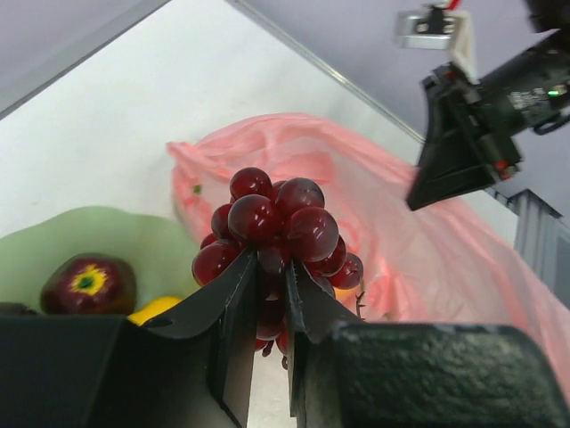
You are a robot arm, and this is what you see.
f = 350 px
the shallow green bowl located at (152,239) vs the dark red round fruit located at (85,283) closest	the dark red round fruit
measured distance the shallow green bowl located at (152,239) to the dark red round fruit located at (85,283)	8 cm
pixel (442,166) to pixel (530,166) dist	44 cm
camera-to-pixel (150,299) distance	33 cm
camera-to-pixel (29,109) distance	39 cm
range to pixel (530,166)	63 cm
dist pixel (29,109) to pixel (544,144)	76 cm
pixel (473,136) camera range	28 cm
